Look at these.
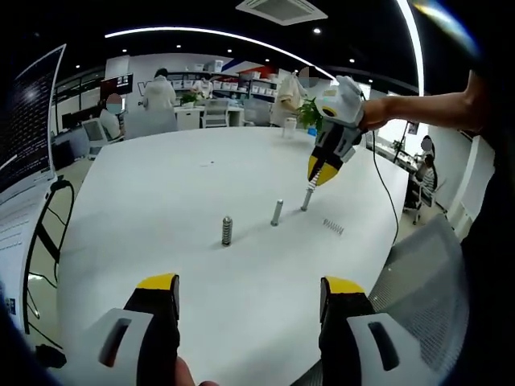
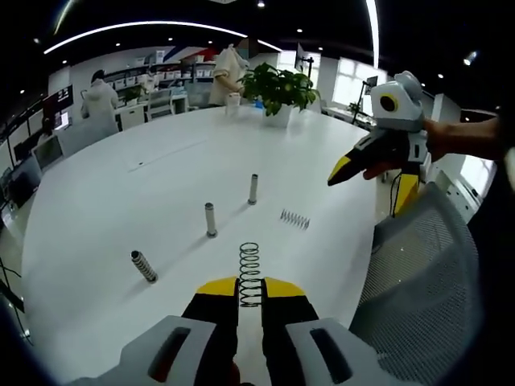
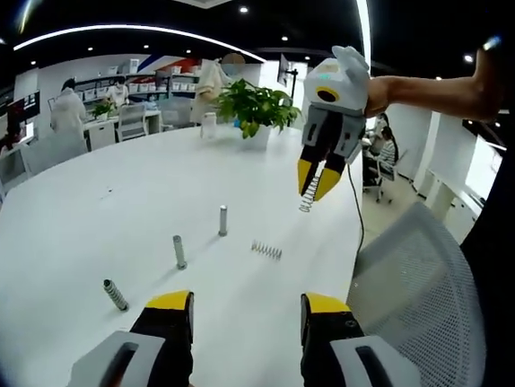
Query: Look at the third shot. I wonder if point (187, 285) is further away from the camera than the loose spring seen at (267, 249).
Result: No.
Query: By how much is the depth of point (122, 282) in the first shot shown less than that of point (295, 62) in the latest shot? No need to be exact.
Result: 483 cm.
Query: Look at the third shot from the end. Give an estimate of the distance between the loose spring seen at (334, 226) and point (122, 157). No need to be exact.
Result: 82 cm.
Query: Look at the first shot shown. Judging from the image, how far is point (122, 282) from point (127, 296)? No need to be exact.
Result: 3 cm.
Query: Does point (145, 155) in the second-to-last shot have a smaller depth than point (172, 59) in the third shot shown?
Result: Yes.
